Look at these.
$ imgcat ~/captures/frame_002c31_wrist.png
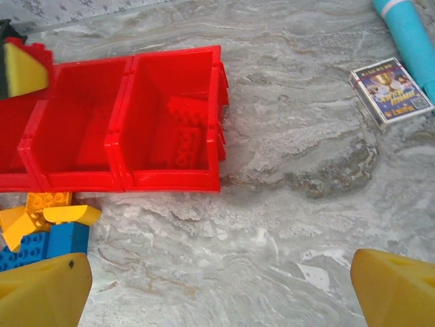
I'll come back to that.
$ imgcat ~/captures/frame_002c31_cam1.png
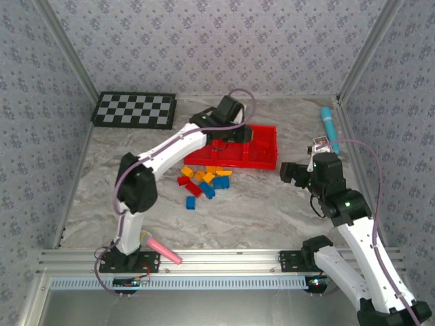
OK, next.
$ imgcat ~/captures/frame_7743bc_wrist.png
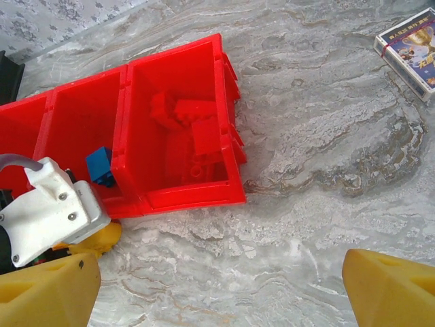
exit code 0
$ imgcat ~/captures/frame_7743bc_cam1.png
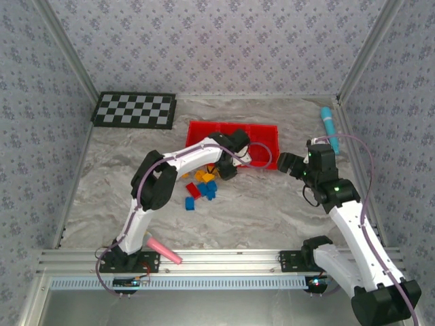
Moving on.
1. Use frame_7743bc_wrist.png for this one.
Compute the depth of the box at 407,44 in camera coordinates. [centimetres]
The range from the camera to the box at 407,44 is 27.6 cm.
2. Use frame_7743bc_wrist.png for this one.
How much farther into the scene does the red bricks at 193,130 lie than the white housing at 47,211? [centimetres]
Subtracting the depth of the white housing at 47,211 from that of the red bricks at 193,130 gives 6.4 cm.
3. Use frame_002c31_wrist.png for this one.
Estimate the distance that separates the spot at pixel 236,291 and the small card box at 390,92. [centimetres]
The 3D distance between the spot at pixel 236,291 and the small card box at 390,92 comes to 30.3 cm.
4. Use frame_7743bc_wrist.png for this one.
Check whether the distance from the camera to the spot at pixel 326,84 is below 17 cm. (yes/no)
No.
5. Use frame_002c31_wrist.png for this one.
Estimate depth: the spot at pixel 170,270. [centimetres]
The spot at pixel 170,270 appears at a camera distance of 30.8 cm.
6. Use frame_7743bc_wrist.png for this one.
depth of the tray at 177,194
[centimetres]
The photo places the tray at 177,194 at a depth of 27.6 cm.
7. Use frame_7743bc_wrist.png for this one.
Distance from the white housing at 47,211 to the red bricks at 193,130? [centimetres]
From the red bricks at 193,130 to the white housing at 47,211 it is 15.1 cm.
